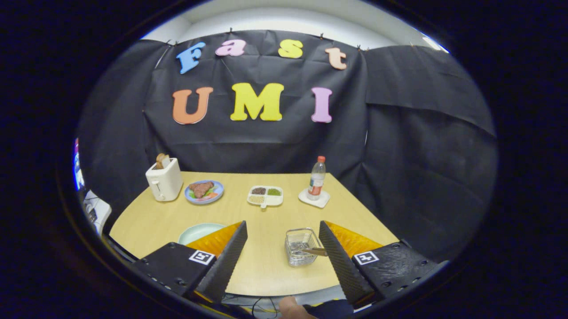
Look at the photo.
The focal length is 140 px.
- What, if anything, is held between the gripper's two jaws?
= Nothing; the jaws are open
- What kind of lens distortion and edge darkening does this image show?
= Fisheye curving with black edges
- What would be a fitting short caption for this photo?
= Open gripper facing a tabletop food scene
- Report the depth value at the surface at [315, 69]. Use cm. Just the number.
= 83.4
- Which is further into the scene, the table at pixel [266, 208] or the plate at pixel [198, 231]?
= table
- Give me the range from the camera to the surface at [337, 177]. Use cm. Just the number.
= 111.8
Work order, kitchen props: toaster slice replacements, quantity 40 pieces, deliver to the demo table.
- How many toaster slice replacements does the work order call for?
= The work order calls for 40 pieces.
